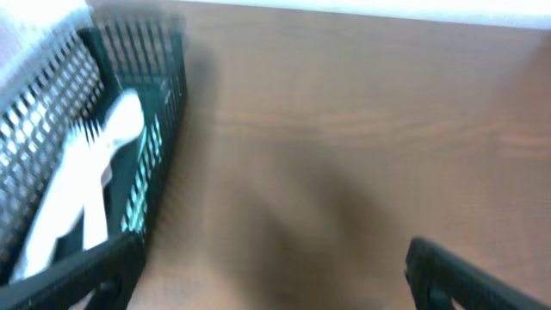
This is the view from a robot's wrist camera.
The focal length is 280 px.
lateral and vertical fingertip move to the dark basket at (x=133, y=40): left by 16 centimeters, up by 6 centimeters
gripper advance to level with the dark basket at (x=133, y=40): 27 centimeters
